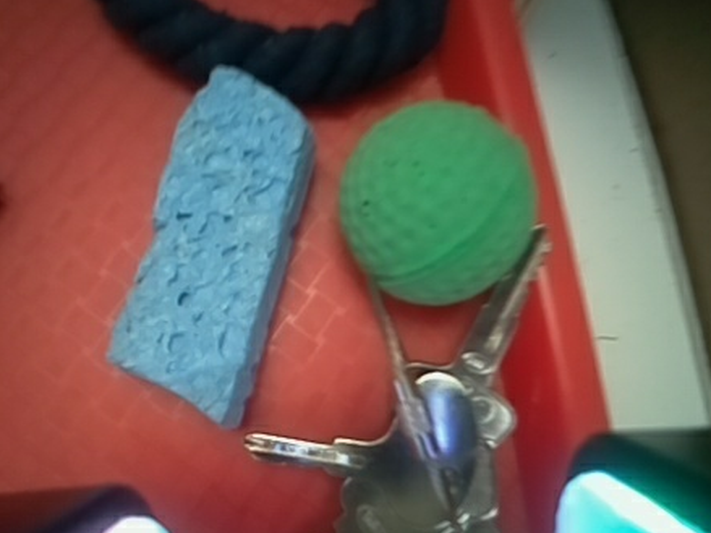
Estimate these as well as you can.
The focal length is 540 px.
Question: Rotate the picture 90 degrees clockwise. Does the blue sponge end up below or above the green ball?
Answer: Above.

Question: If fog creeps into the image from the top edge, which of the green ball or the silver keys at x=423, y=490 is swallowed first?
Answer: The green ball.

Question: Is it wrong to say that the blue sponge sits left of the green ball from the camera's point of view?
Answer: No.

